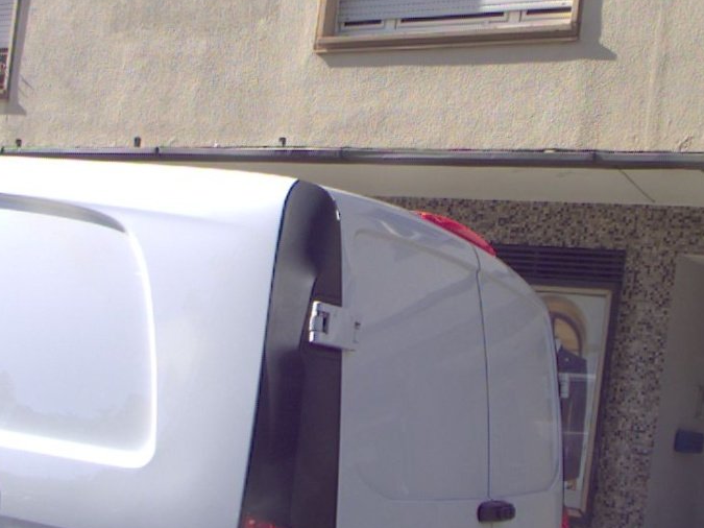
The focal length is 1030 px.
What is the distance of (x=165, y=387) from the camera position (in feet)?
5.99

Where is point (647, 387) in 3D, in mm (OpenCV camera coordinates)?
(2114, 866, 7469)

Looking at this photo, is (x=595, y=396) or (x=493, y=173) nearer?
(x=595, y=396)

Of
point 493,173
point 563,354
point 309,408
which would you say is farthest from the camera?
point 493,173

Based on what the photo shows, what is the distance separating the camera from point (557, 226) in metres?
7.96

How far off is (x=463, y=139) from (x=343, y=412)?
688 centimetres

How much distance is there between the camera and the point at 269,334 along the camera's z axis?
1.73 metres

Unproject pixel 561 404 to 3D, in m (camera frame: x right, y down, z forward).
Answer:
(0.56, 0.36, 2.78)

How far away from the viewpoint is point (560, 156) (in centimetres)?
800

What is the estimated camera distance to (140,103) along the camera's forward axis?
10.1 m

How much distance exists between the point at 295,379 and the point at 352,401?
161mm

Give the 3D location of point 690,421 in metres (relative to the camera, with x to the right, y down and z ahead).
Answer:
(2.59, 1.17, 7.95)

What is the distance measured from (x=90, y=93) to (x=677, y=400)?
6306 millimetres

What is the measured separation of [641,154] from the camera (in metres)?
6.57

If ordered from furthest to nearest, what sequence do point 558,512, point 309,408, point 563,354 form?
1. point 563,354
2. point 558,512
3. point 309,408

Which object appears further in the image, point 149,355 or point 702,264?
point 702,264

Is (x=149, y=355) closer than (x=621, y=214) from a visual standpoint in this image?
Yes

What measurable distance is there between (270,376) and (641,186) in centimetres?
584

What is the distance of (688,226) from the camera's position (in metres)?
7.49

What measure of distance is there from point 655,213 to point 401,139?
218 cm

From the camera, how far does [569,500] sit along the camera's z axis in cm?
275

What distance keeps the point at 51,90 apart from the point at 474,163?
17.7ft

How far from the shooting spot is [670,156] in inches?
301
